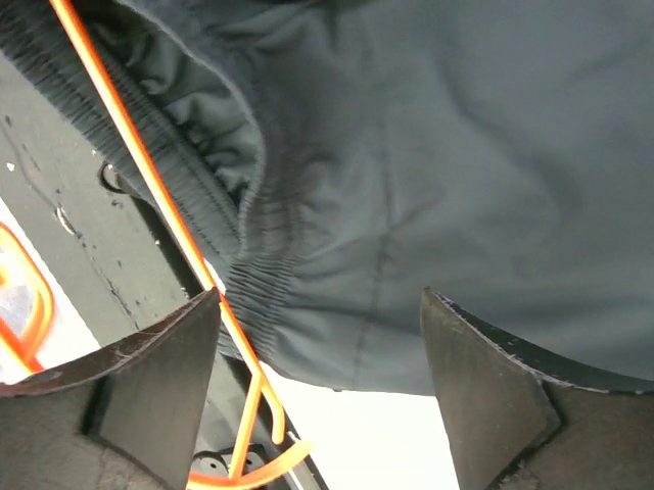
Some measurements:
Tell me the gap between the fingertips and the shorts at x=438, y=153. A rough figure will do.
11 cm.
